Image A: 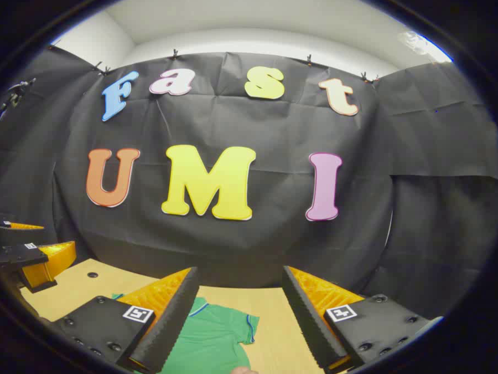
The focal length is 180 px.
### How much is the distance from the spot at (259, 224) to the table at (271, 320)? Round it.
Around 17 inches

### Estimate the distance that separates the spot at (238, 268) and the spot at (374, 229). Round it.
Around 27 inches

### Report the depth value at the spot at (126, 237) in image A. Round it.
Around 24 inches

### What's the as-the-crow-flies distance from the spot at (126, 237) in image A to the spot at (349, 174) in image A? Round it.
Around 41 inches

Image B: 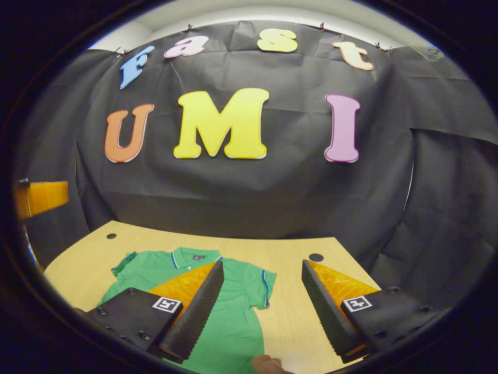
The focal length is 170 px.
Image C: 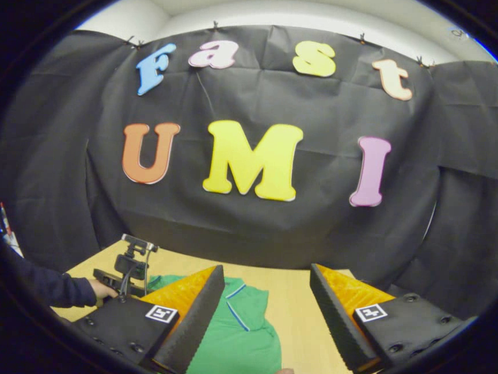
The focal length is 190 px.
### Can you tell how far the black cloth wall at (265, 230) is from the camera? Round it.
Around 28 inches

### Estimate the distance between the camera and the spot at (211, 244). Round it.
Around 30 inches

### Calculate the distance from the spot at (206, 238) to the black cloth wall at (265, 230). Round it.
Around 10 inches

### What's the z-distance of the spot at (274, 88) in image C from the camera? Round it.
Around 27 inches

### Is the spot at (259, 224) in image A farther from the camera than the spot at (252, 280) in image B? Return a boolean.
True

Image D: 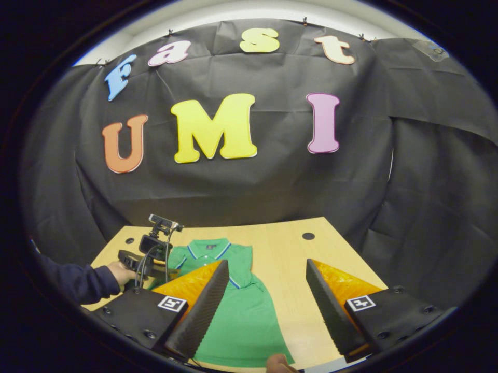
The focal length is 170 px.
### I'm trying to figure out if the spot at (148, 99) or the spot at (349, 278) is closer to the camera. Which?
The spot at (349, 278)

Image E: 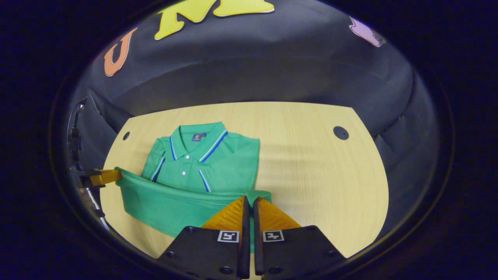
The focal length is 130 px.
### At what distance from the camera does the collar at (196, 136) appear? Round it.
Around 13 inches

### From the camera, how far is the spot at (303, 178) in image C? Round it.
Around 27 inches

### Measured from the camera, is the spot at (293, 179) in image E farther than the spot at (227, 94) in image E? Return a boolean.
False

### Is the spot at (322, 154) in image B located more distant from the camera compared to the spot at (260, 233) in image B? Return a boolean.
False

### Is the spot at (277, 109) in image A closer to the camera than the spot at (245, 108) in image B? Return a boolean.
False

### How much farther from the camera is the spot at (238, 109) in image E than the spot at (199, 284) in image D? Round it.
12 inches

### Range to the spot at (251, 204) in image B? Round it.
Around 25 inches

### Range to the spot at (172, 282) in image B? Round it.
Around 4 inches

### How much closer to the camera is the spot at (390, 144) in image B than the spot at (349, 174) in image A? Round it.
8 inches

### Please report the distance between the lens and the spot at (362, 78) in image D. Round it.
Around 22 inches

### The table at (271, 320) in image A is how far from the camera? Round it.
Around 17 inches

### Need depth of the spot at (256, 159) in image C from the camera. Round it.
Around 27 inches

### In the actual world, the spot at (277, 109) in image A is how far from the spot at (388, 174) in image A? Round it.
Around 28 inches

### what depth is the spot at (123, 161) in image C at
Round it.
Around 29 inches

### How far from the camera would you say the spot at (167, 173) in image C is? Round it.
Around 29 inches

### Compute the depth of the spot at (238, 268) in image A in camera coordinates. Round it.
Around 26 inches

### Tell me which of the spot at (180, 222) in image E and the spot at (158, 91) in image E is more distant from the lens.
The spot at (158, 91) in image E

